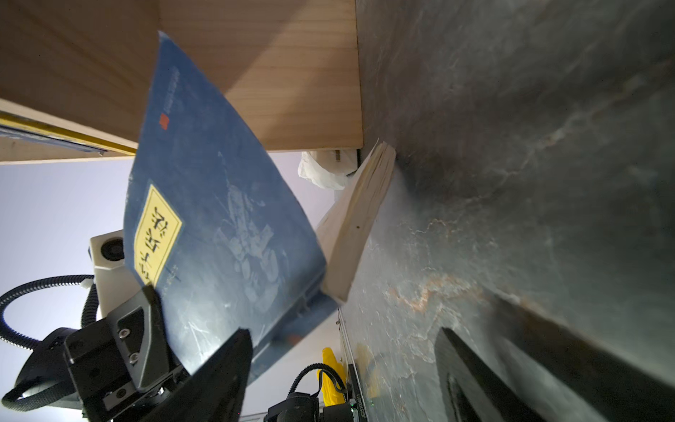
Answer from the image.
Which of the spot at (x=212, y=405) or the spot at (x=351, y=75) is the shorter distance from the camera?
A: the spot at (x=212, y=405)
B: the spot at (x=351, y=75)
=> A
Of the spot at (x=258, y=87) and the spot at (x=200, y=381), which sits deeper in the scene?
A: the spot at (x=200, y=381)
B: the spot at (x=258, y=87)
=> B
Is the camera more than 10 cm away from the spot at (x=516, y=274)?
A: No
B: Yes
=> A
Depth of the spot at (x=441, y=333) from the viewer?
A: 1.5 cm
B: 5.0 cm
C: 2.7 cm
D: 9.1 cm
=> D
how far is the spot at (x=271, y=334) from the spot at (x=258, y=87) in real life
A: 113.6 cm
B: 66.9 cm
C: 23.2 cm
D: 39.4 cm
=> C
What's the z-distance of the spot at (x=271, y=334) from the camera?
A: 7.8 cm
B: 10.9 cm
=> B
